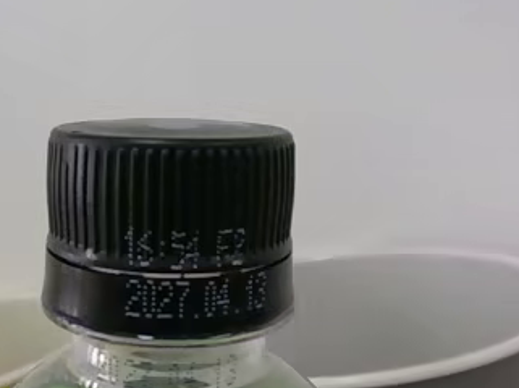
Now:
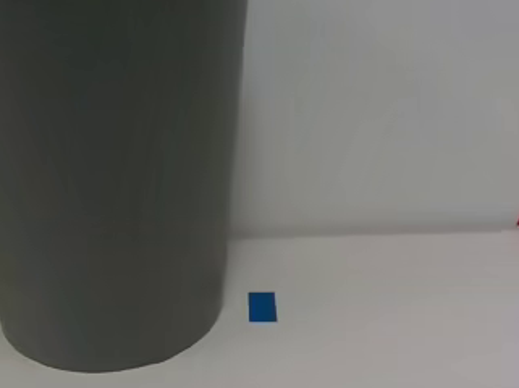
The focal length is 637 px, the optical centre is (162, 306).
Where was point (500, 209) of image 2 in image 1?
out of view
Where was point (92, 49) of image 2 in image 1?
out of view
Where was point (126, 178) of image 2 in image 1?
out of view
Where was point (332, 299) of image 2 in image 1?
out of view
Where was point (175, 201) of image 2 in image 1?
out of view
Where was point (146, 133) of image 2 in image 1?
out of view
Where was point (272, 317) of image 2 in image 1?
out of view
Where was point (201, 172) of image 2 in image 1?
out of view
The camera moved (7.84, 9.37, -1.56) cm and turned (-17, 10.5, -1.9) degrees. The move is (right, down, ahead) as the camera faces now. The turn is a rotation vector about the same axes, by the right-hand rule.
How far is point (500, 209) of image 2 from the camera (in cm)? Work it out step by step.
Match in image 1: out of view, so can't triangulate
Depth by eye: about 50.5 cm
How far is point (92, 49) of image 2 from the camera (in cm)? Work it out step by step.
Match in image 1: out of view, so can't triangulate
Depth by eye: about 27.6 cm
